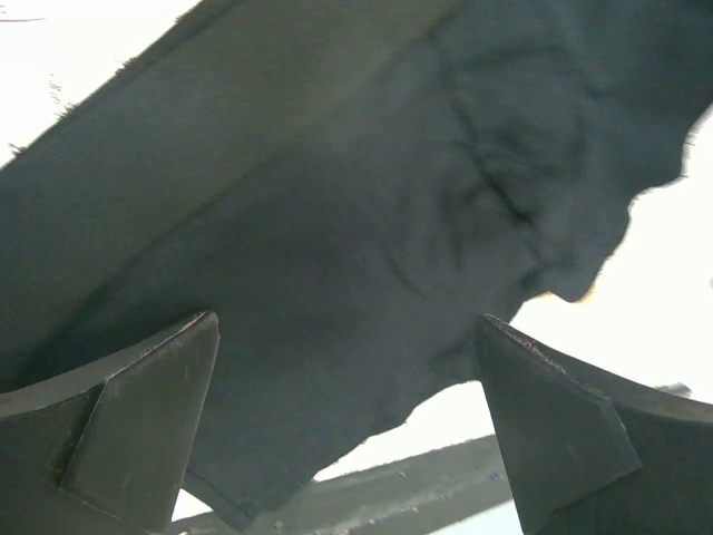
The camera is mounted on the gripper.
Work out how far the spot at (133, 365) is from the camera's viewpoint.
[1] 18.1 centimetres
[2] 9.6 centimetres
2
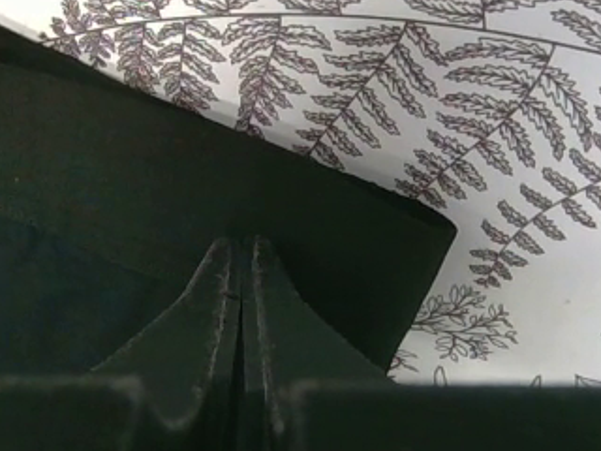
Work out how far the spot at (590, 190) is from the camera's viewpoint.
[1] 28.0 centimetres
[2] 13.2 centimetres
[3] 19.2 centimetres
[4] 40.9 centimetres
2
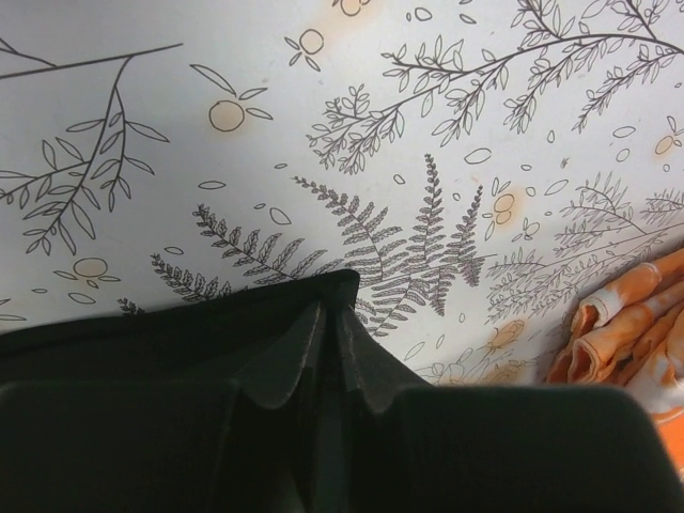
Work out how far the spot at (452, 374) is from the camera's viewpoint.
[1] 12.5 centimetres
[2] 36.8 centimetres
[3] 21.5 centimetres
3
